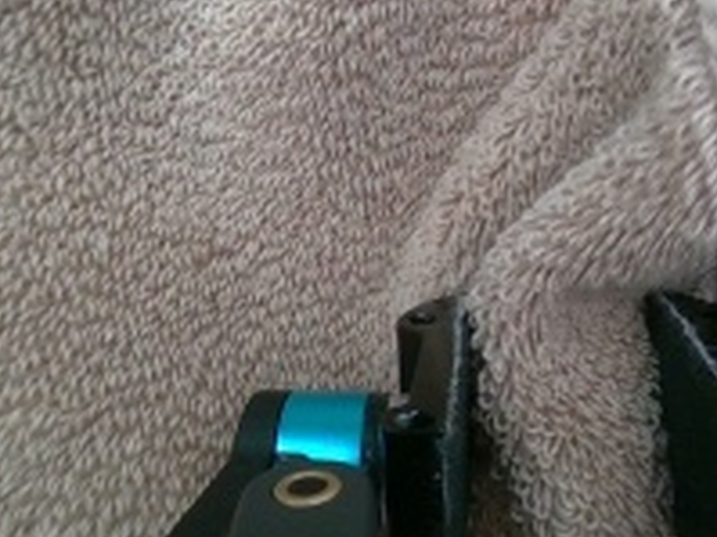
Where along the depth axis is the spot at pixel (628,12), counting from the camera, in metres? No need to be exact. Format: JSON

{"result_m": 0.11}

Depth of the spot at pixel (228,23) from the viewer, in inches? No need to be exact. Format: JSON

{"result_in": 6}

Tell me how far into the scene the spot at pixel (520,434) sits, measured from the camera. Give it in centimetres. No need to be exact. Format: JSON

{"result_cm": 10}

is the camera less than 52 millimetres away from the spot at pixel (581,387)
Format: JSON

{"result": false}

